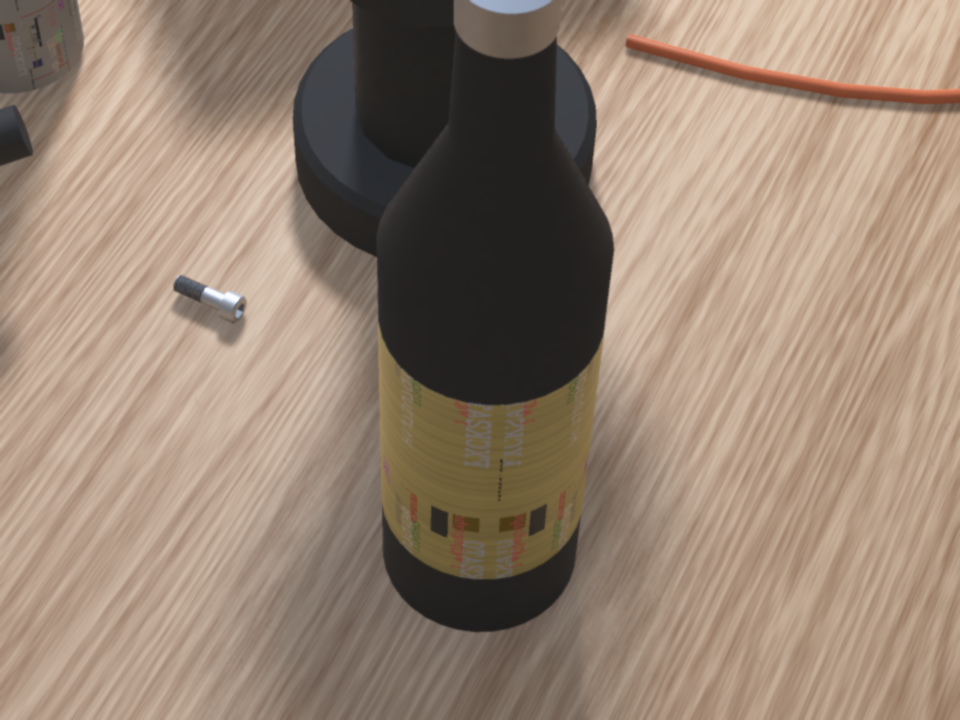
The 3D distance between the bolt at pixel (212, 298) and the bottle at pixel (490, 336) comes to 258 mm.
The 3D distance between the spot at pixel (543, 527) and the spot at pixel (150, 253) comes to 250 mm.
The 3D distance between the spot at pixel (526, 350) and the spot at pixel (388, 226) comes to 59 mm.
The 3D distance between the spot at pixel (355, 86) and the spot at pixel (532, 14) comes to 334 mm.
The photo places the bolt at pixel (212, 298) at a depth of 864 mm.
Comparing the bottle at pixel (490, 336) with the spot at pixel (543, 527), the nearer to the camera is the bottle at pixel (490, 336).
